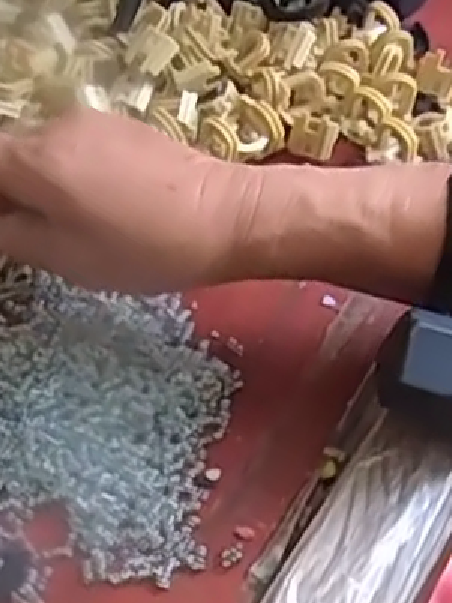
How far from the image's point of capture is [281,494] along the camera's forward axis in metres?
0.351

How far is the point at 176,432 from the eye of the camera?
0.358m

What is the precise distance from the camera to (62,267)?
0.336 m

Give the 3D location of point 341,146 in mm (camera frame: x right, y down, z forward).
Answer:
(55, -75, 454)

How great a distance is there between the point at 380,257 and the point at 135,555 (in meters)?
0.134

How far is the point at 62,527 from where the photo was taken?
34.0 centimetres

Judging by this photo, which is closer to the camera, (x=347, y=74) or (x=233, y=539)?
(x=233, y=539)

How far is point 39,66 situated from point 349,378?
199 mm

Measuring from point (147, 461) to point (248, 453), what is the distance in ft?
0.128

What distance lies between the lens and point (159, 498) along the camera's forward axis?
0.342m

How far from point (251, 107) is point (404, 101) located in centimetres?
7.9

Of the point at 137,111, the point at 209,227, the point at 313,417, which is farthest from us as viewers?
the point at 137,111

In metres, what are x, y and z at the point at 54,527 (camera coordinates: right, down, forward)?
(-0.062, 0.082, 0.340)

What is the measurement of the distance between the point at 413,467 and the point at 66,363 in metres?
0.133

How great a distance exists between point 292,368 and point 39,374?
0.101 metres

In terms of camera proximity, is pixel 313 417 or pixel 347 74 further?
pixel 347 74

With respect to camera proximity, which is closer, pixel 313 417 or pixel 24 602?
pixel 24 602

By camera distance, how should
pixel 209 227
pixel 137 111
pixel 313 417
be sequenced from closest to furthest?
pixel 209 227 < pixel 313 417 < pixel 137 111

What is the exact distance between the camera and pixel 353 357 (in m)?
0.386

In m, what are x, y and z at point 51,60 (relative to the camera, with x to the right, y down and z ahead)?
(-0.081, -0.112, 0.426)

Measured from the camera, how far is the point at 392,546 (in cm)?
32.6

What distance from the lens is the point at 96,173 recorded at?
0.315 m

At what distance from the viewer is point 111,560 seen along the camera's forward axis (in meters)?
0.331
